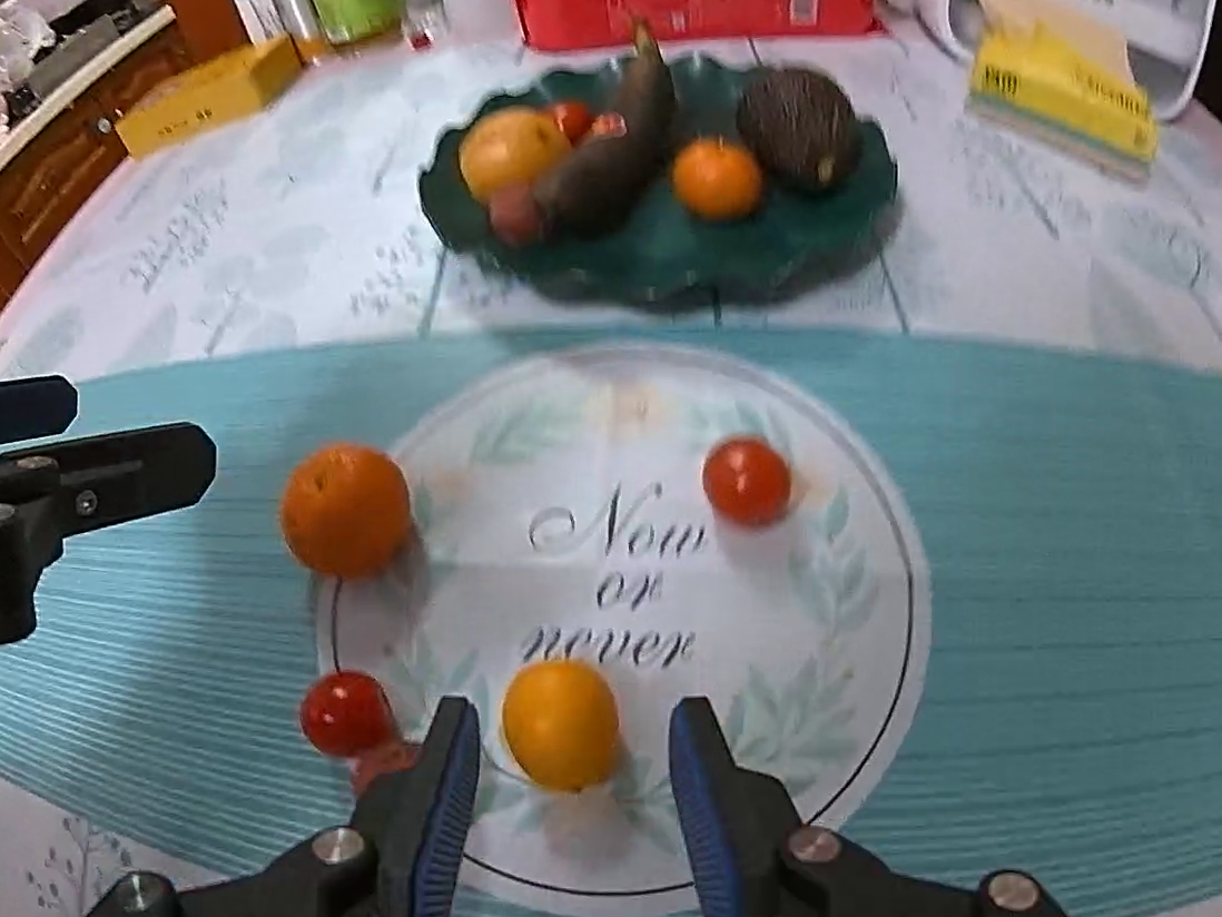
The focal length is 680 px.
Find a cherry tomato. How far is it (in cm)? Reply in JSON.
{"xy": [746, 479], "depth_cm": 20.4}
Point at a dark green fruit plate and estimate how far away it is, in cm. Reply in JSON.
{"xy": [666, 253], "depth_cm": 28.2}
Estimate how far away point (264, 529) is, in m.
0.250
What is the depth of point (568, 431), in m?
0.249
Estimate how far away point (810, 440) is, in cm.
23.2
